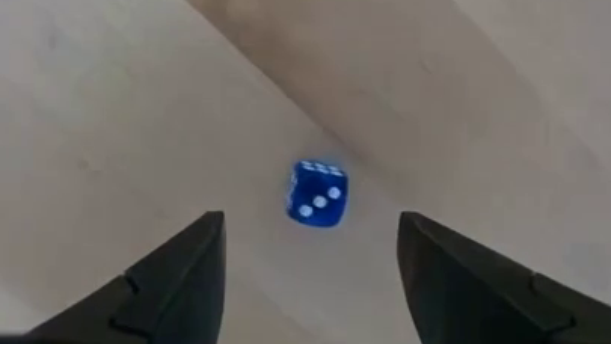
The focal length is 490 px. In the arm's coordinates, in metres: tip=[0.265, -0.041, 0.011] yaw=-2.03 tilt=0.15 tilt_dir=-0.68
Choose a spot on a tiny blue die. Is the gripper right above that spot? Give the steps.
Tiny blue die: pixel (317, 195)
Going straight down, the gripper lands at: (310, 204)
Gap right in the picture ≈ 0.002 m
Gap up in the picture ≈ 0.002 m
Picture right, in the arm's axes = (cos(yaw), sin(yaw)) = (cos(-2.03), sin(-2.03)) = (-0.443, -0.896)
Picture up, in the arm's axes = (-sin(yaw), cos(yaw)) = (0.896, -0.443)
Move = gap right * picture right + gap up * picture up = 0.002 * (-0.443, -0.896) + 0.002 * (0.896, -0.443) = (0.001, -0.003) m
Goal = tip + move = (0.265, -0.041) + (0.001, -0.003) = (0.266, -0.044) m
Distance to move = sqrt(0.001^2 + (-0.003)^2) = 0.003 m
Lined up (within 0.02 m)? 0.003 < 0.02, so yes
